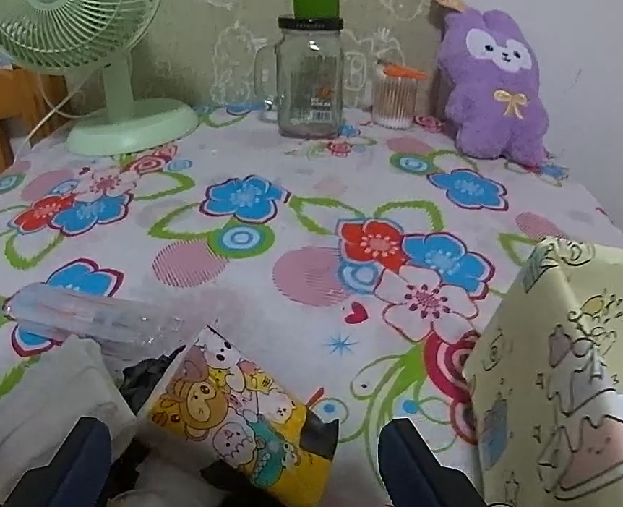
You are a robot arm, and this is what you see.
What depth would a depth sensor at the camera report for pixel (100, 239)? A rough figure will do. 32 centimetres
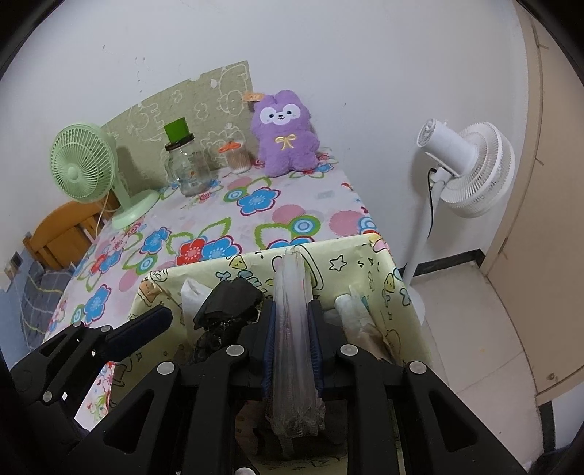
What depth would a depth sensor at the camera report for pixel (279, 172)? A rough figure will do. 46 centimetres
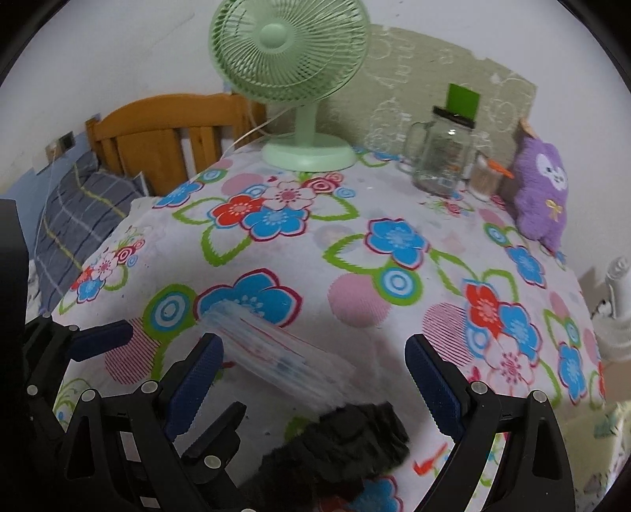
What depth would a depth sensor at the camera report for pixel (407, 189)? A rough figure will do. 35 centimetres
